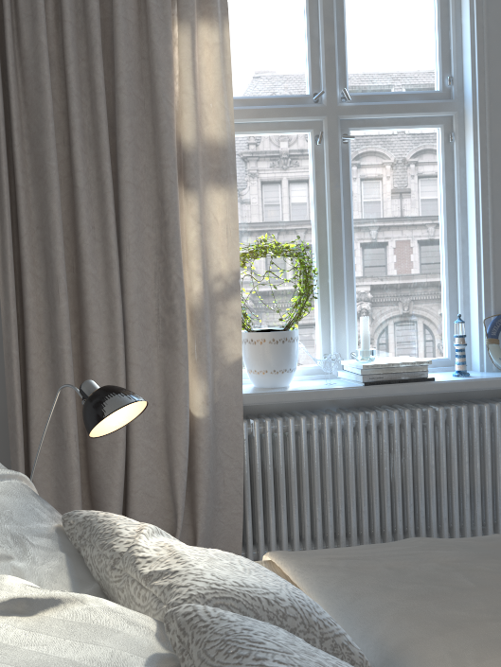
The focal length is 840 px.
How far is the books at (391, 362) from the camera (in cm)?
314.1
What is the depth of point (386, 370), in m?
3.131
